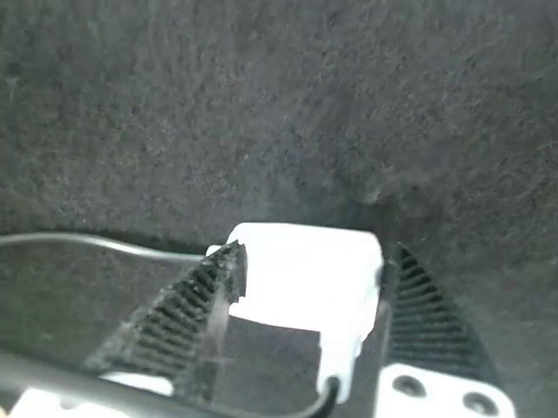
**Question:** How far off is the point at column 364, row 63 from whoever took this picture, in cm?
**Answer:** 10.7

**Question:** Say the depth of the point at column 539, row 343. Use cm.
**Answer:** 14.7

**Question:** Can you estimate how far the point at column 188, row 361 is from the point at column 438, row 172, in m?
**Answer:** 0.087

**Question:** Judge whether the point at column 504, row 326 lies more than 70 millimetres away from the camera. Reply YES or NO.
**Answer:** YES

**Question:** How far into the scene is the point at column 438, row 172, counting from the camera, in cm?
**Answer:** 11.9

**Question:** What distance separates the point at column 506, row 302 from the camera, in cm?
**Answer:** 14.0

